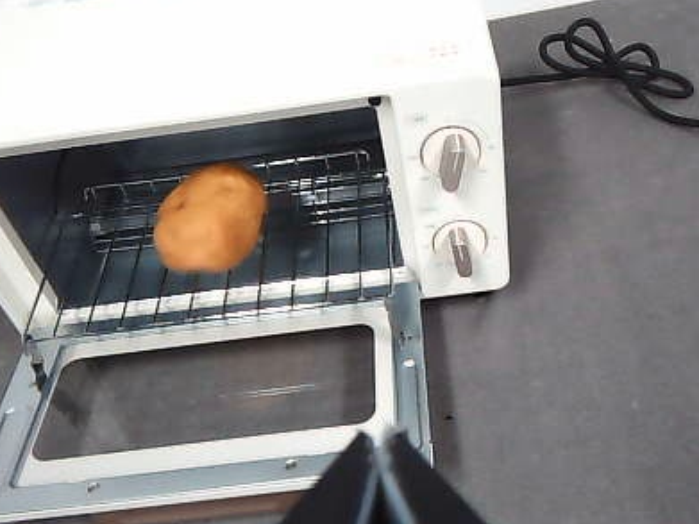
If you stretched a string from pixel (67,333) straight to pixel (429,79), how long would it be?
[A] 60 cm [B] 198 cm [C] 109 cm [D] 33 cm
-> [D]
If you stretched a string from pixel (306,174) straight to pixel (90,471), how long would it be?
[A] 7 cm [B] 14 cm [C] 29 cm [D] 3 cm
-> [C]
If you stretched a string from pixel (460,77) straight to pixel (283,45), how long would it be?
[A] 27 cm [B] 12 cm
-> [B]
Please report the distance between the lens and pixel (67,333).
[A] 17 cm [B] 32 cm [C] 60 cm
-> [C]
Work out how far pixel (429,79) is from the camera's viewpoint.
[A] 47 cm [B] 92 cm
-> [A]
